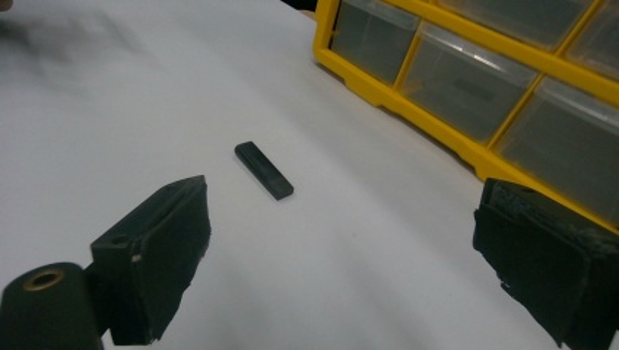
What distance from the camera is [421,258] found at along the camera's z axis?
0.736ft

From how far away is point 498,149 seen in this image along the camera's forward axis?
0.304 metres

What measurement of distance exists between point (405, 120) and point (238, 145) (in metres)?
0.208

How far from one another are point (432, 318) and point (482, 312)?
0.037 meters

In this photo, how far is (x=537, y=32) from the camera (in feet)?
0.840

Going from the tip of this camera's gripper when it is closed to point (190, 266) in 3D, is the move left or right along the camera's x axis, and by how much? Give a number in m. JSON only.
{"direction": "left", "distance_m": 0.040}

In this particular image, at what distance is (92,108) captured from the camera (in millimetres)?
272

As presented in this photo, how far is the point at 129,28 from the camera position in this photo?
404 millimetres

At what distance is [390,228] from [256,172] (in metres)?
0.111

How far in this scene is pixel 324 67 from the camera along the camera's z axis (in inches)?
17.32

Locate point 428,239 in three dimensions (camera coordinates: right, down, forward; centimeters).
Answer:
(9.0, 4.9, 23.9)

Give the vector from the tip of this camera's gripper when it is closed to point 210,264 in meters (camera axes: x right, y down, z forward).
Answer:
(-0.067, 0.047, 0.076)

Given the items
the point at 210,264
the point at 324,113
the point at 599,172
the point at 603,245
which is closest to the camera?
the point at 603,245

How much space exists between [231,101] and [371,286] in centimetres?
22.7

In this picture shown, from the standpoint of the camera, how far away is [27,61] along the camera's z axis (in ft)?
1.000

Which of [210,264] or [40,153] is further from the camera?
[40,153]

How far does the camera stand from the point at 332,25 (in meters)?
0.407

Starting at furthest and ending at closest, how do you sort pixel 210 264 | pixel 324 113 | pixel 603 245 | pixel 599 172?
pixel 324 113, pixel 599 172, pixel 210 264, pixel 603 245

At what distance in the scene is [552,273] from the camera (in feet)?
0.223

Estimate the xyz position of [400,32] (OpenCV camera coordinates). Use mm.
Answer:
(99, -153, 340)

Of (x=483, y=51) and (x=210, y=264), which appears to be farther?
(x=483, y=51)

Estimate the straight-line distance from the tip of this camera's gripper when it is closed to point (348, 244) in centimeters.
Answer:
11.8

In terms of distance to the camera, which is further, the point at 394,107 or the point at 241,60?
the point at 241,60

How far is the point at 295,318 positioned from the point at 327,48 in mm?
354

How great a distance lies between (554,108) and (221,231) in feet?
0.916

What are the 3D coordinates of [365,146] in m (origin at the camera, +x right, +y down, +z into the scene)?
(0.056, -0.028, 0.316)

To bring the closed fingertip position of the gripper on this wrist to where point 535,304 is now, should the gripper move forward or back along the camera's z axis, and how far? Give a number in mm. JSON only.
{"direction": "back", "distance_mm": 39}
